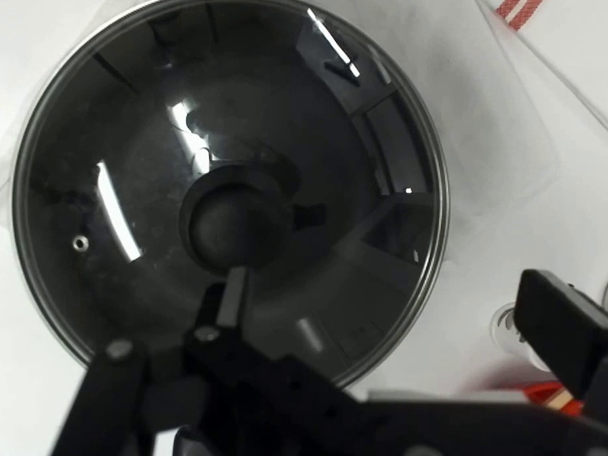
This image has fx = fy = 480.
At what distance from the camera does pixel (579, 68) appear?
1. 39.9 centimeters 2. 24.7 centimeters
1.
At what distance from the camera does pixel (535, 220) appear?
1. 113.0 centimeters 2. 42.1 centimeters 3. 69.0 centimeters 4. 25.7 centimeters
2.
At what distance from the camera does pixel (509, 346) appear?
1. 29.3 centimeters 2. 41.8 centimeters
2.
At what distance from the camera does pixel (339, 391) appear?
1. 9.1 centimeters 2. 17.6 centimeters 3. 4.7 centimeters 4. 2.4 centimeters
1.
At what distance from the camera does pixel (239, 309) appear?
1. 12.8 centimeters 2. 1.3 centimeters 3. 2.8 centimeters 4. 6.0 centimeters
1.
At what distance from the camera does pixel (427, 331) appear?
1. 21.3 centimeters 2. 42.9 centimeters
2.
